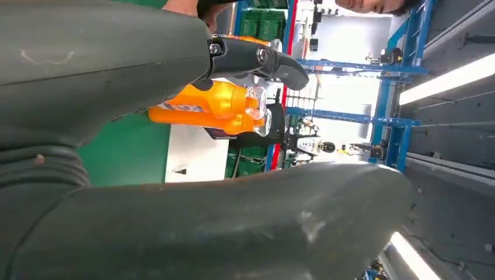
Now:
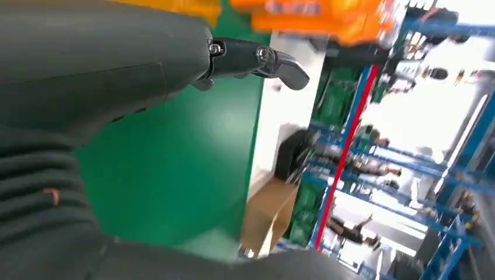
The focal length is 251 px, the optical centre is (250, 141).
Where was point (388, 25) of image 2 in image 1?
[261, 120]
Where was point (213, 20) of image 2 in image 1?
hidden
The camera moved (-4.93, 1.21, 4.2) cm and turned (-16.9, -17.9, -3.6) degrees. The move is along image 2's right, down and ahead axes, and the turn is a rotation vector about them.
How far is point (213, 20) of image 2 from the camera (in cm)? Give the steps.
Same point in image 1: hidden, so can't triangulate
Estimated depth: about 43.8 cm
